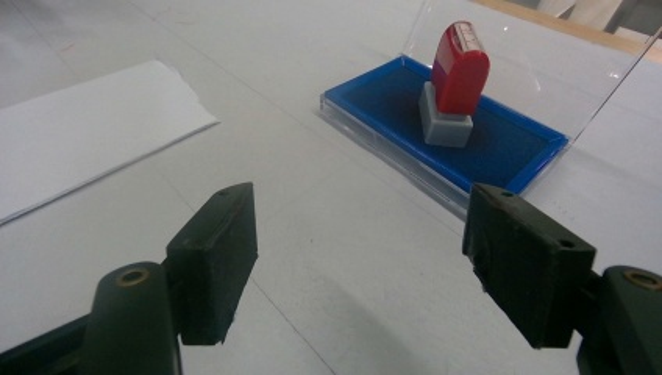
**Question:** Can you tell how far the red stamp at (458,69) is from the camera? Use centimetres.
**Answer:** 17.4 centimetres

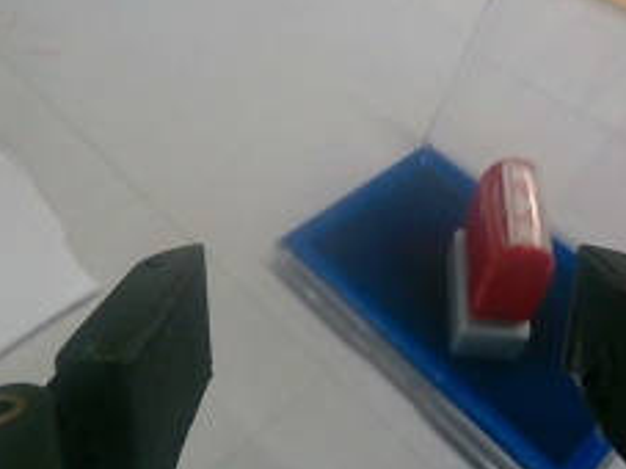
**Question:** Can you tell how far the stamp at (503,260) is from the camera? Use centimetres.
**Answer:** 17.6 centimetres

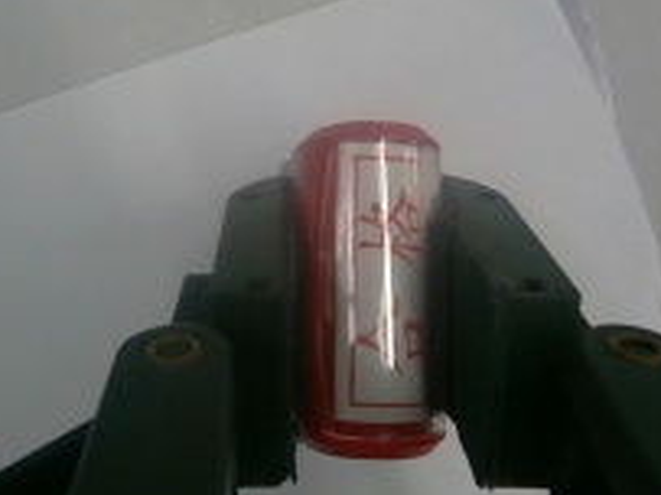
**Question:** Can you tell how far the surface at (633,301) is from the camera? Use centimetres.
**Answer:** 13.9 centimetres

